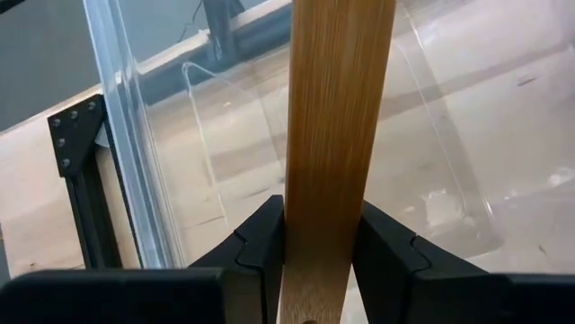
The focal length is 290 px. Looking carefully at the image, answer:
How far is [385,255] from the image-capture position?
2.76 inches

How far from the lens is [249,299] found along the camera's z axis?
4.9 centimetres

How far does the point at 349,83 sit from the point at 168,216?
0.798 ft

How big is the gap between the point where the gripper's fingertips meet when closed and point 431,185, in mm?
150

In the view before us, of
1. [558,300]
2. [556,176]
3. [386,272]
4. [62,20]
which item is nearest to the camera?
[558,300]

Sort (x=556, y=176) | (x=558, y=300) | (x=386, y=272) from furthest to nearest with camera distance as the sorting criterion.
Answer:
(x=556, y=176) → (x=386, y=272) → (x=558, y=300)

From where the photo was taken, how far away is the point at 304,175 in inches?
2.98

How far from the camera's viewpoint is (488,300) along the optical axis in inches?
1.55

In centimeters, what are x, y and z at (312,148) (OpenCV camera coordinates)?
(0.6, -0.4, 7.3)

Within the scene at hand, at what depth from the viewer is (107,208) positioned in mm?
263

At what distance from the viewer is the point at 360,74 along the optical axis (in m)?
0.065

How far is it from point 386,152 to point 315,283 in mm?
164

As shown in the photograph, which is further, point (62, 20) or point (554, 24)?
point (62, 20)

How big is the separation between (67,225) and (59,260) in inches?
1.26

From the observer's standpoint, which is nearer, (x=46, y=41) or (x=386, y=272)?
(x=386, y=272)

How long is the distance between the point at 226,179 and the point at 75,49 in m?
1.654

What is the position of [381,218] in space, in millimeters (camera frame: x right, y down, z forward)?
(27, 16, 87)

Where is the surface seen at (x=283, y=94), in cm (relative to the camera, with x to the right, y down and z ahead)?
(-0.5, -6.2, 25.4)

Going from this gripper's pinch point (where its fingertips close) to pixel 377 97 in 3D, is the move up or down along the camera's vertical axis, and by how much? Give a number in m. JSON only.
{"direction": "up", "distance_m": 0.035}

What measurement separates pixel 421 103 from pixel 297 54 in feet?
0.642

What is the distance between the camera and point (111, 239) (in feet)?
0.845

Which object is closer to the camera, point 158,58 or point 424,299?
point 424,299

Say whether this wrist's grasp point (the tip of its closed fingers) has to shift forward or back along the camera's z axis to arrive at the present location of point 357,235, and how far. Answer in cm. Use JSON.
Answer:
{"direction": "back", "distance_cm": 2.1}

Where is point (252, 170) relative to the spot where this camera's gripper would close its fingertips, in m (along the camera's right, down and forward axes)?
(-0.043, -0.014, 0.144)

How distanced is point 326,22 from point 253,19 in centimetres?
22.0

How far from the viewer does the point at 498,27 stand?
0.220 m

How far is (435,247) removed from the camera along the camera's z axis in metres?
0.069
